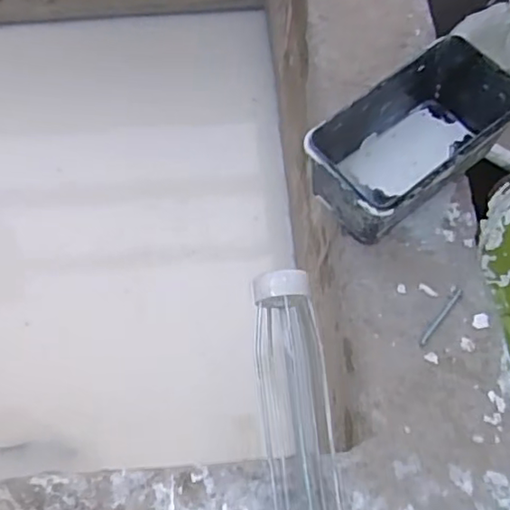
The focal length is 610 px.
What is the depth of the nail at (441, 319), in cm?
42.1
